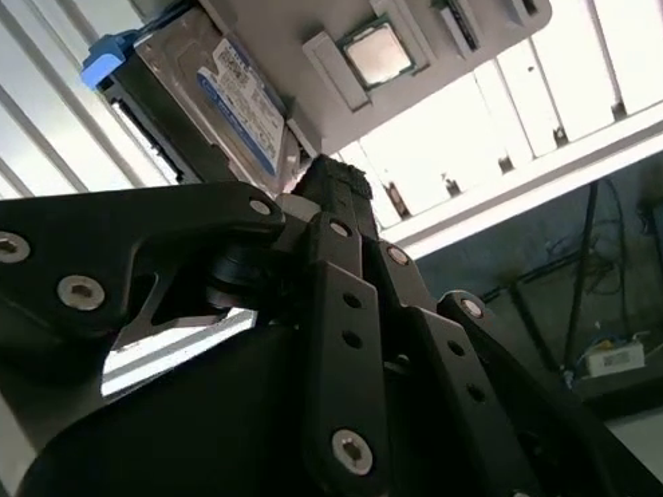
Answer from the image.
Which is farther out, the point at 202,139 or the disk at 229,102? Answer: The disk at 229,102.
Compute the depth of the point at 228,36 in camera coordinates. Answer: The point at 228,36 sits about 29.9 centimetres away.
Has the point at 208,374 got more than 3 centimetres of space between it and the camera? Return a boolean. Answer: true
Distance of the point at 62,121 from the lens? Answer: Approximately 35.4 centimetres.
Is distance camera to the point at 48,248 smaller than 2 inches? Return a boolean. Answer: false
